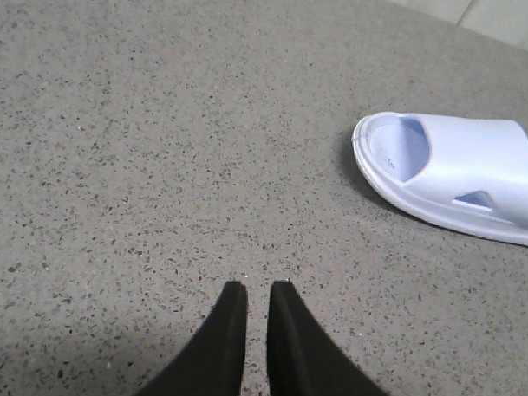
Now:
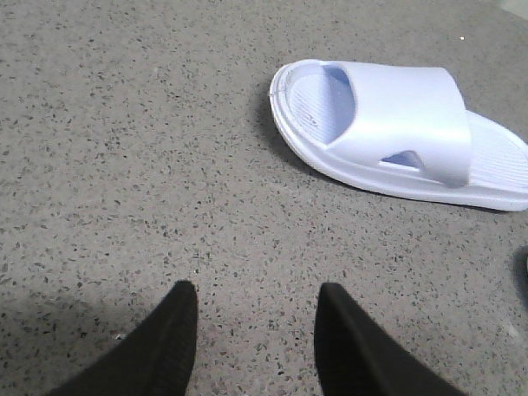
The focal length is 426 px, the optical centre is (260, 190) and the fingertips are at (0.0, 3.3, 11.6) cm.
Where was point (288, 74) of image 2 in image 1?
[369, 123]
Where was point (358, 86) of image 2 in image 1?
[432, 134]
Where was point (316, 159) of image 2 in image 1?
[394, 195]
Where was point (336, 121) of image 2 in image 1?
[412, 164]
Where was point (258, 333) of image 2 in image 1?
[341, 336]
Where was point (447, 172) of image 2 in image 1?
[519, 213]
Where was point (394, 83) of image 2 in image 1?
[467, 132]
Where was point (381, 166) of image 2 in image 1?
[455, 204]
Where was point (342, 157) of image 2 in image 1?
[417, 194]
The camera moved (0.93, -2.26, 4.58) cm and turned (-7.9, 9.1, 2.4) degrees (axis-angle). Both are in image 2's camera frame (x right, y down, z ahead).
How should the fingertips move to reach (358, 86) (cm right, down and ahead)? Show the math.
Same point in image 1: (432, 134)
Lens distortion: small
Without the rotation = (432, 134) rotated by (7.9, -9.1, -2.4) degrees = (357, 71)
Shift in y = 71 - 86 = -15 px
Pixels from centre = 71 - 190 = -119 px
Depth = (focal length * move down - pixels from centre * move ahead) / shift = (426 * (-2.26) - (-119) * 4.58) / (-15) = (-962.76 - (-545.02)) / (-15) = -417.74 / (-15) = 27.8 cm
Right of the camera = (x - centre x) * depth / focal length = (358 - 260) * 27.8 / 426 = 6.4 cm
Down from the camera = (y - centre y) * depth / focal length = (86 - 190) * 27.8 / 426 = -6.8 cm
From the fingertips = (right, down, depth) - fingertips = (6.4, -6.8, 27.8) - (0.0, 3.3, 11.6) = (6.4, -10.1, 16.2) cm
Between the fingers? no
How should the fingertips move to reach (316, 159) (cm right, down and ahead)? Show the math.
Same point in image 1: (394, 195)
Lens distortion: small
Without the rotation = (394, 195) rotated by (7.9, -9.1, -2.4) degrees = (322, 133)
Shift in y = 133 - 159 = -26 px
Pixels from centre = 133 - 190 = -57 px
Depth = (focal length * move down - pixels from centre * move ahead) / shift = (426 * (-2.26) - (-57) * 4.58) / (-26) = (-962.76 - (-261.06)) / (-26) = -701.7 / (-26) = 27.0 cm
Right of the camera = (x - centre x) * depth / focal length = (316 - 260) * 27.0 / 426 = 3.5 cm
Down from the camera = (y - centre y) * depth / focal length = (159 - 190) * 27.0 / 426 = -2.0 cm
From the fingertips = (right, down, depth) - fingertips = (3.5, -2.0, 27.0) - (0.0, 3.3, 11.6) = (3.5, -5.3, 15.4) cm
Between the fingers? no
